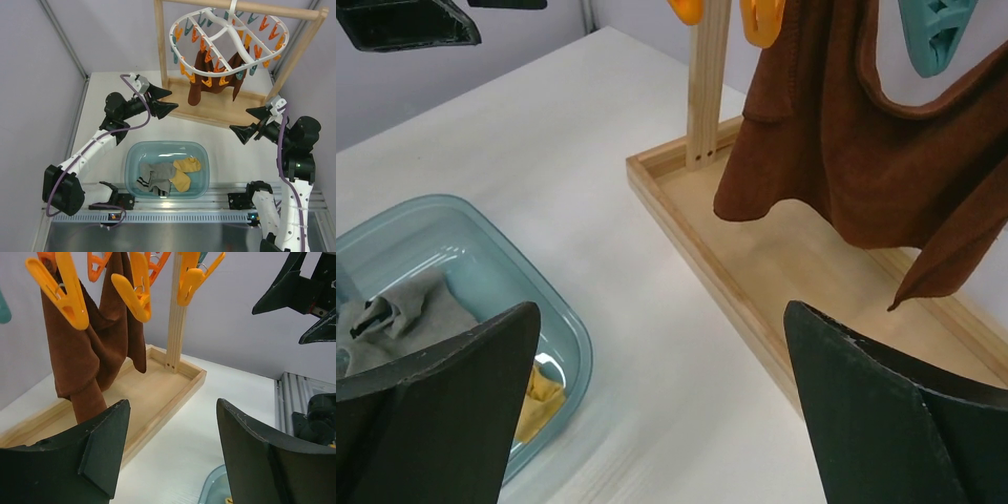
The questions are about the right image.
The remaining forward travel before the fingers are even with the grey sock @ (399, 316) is 165 millimeters.
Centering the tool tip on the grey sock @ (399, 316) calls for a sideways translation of 305 millimeters to the left.
